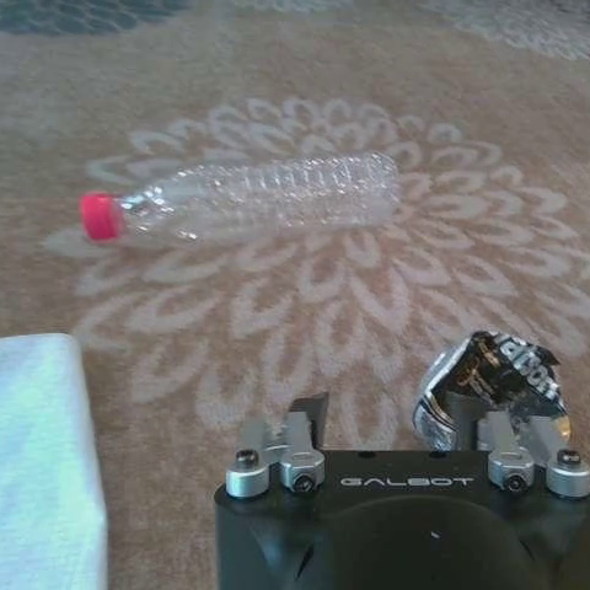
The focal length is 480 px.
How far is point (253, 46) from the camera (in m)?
0.653
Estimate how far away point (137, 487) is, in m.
0.250
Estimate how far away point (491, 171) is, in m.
0.518
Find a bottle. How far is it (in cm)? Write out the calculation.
Position in the image: (251, 198)
Edge pixels: (80, 212), (399, 188)
Size in the image = √((399 - 80)² + (212 - 188)²) = 320 px
Physical size ≈ 23.7 cm
Distance = focal length · physical size / size in the image = 480 · 23.7 / 320 = 35.5 cm
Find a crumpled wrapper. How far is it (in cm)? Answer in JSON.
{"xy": [489, 375], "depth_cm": 25.9}
